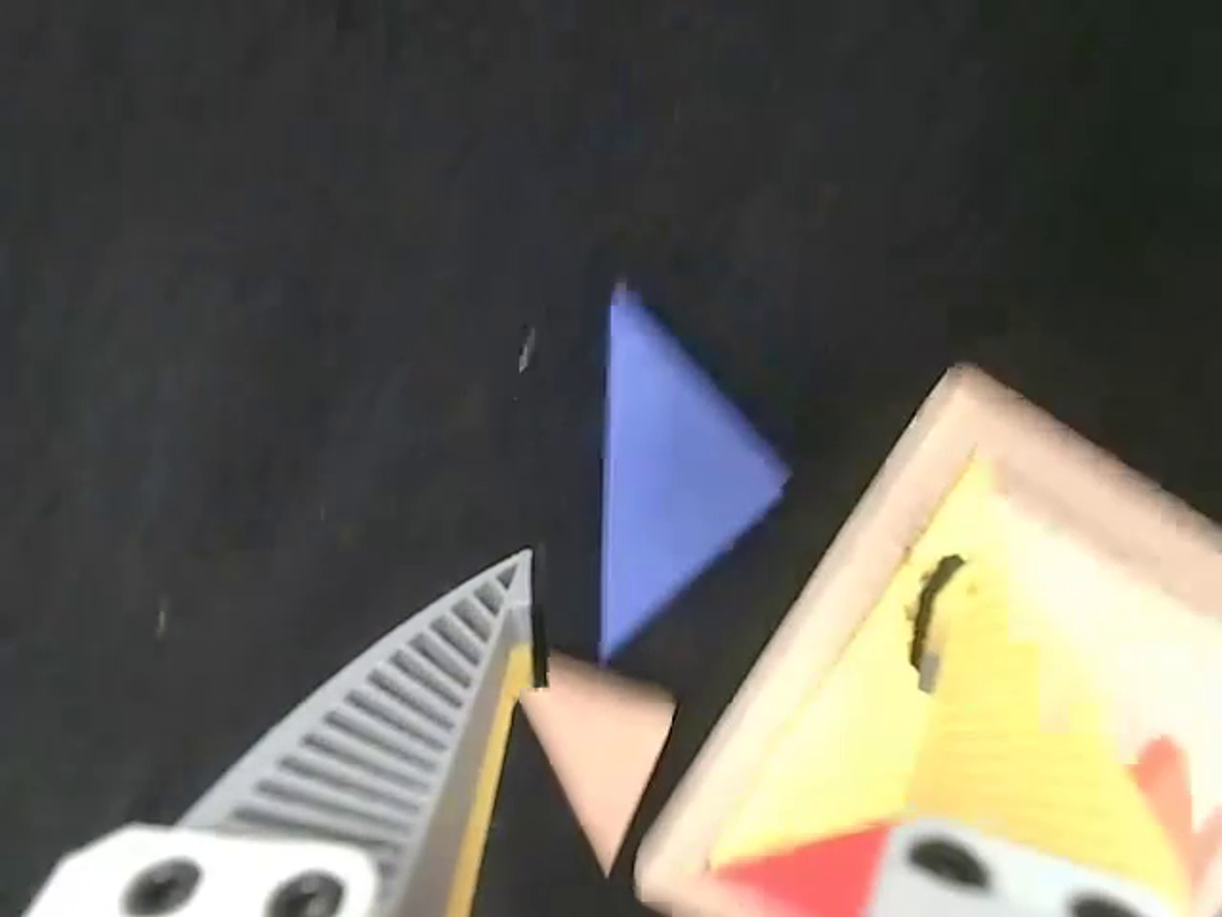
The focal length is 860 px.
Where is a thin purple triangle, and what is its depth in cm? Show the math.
Pixel: (669, 470)
Opposite edges: (602, 470), (789, 474)
Size in the image = sqrt((789 - 602)^2 + (474 - 470)^2) = 187 px
Actual size: about 3.9 cm
Depth = focal length * actual size / size in the image = 860 * 3.9 / 187 = 17.9 cm
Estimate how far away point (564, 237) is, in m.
0.165
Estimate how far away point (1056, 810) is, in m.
0.082
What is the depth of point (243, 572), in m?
0.178
